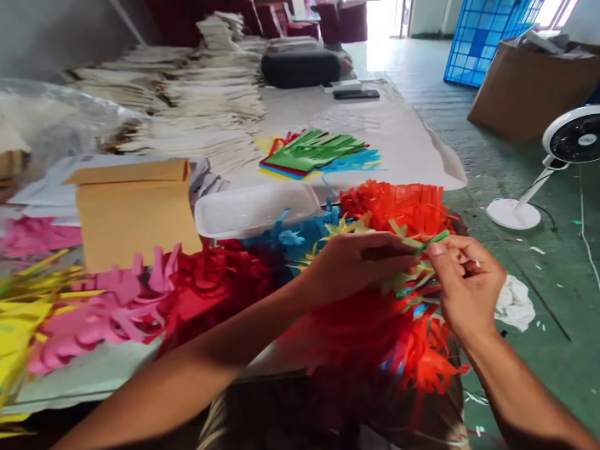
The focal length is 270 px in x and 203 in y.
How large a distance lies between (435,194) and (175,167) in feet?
1.558

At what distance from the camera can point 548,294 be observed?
1.031m

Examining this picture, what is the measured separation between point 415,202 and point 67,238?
64.5cm

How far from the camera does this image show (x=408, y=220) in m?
0.445

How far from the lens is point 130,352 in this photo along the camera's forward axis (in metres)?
0.420

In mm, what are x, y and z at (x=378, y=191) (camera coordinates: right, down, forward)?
(157, -88, 512)

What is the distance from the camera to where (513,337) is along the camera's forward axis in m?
0.894

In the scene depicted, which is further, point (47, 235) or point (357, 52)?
point (357, 52)

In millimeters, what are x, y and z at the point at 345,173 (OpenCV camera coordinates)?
(104, -154, 598)

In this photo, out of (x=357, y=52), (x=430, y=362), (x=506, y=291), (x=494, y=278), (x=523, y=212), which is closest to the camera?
(x=494, y=278)

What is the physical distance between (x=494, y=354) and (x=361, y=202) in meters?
0.360

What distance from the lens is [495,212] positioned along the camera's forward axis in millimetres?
1337

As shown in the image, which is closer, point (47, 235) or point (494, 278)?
point (494, 278)

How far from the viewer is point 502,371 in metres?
0.215

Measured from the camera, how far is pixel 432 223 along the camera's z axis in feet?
1.444

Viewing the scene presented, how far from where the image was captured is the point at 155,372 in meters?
0.256

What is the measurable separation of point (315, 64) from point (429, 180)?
0.837 meters

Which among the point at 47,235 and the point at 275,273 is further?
the point at 47,235

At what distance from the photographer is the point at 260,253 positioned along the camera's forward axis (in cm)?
45.3

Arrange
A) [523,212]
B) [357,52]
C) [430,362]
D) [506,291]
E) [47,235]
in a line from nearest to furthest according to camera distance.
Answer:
[430,362], [506,291], [47,235], [523,212], [357,52]

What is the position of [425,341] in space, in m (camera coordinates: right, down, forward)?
(0.154, 0.192, 0.303)

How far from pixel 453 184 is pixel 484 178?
58.19 inches

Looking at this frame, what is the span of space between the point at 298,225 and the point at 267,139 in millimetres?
423
